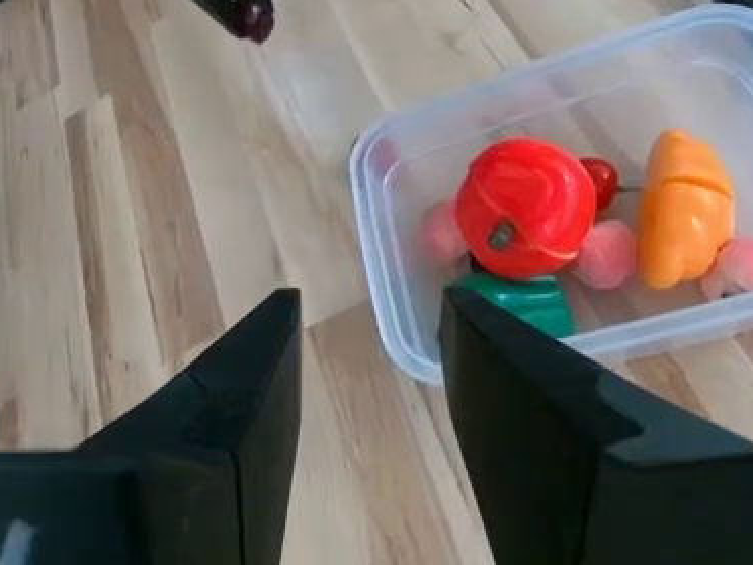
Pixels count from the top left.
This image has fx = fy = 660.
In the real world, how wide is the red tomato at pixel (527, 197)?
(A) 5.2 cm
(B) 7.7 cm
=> (A) 5.2 cm
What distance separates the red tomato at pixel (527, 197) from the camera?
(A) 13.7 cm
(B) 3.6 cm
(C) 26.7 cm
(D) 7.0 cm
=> (C) 26.7 cm
